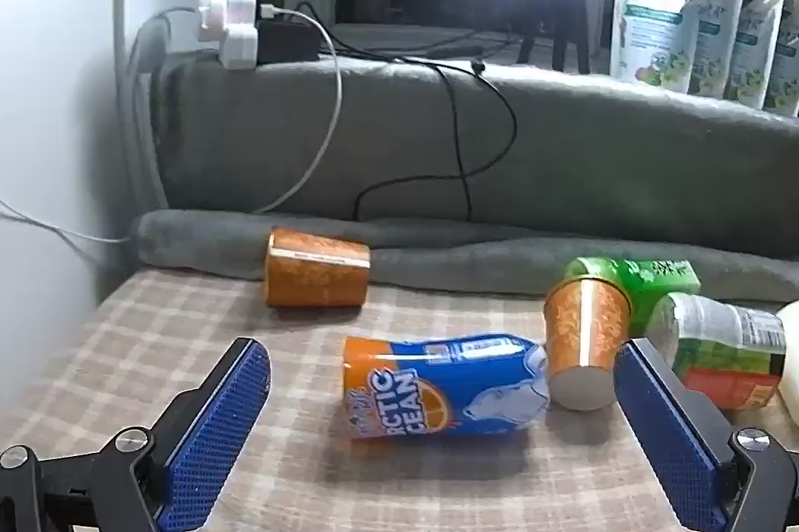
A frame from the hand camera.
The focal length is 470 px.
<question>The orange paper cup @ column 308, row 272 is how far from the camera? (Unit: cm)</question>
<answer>36.0</answer>
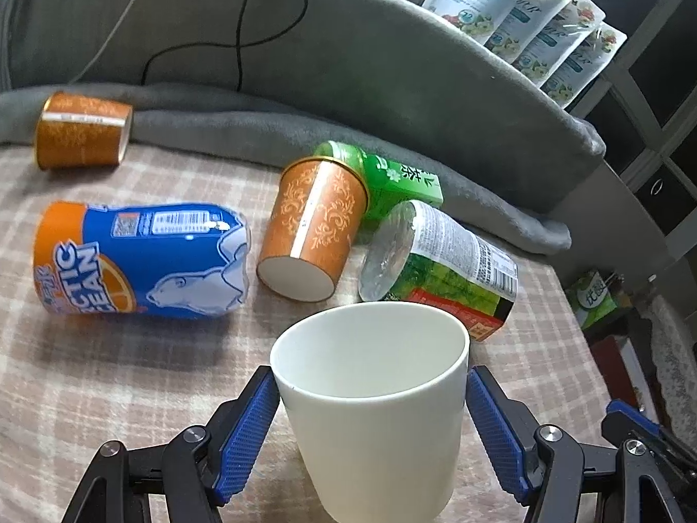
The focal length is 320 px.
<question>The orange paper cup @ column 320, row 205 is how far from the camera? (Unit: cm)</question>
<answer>19.1</answer>
